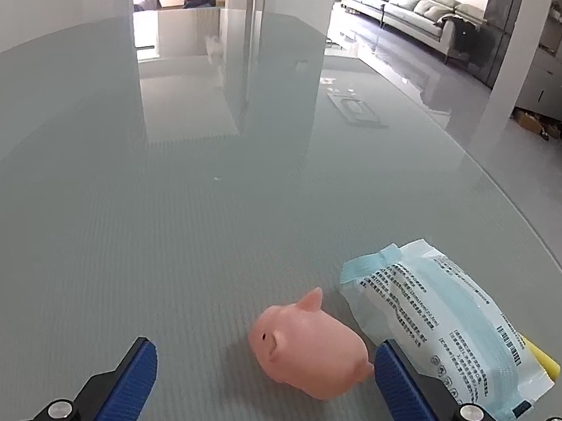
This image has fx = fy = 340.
Input: After turning the image a quarter turn counterclockwise, would the pig sit above or below the light blue wipes packet at <407, 294>?
Output: below
Input: If the photo were mistakenly rotated 180 degrees and then flipped left-to-right, which side of centre would the light blue wipes packet at <407, 294> be on, right or left?
Output: right
